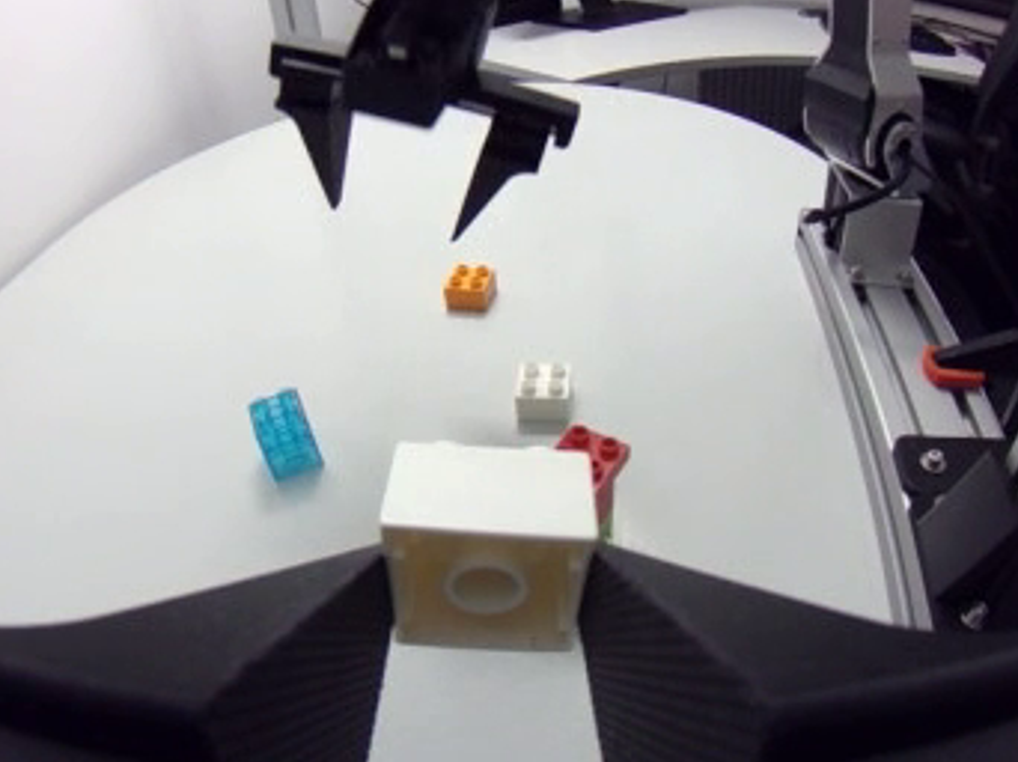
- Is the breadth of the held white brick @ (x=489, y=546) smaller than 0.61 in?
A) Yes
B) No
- B
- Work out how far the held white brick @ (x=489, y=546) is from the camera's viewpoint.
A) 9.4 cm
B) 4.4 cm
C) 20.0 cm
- A
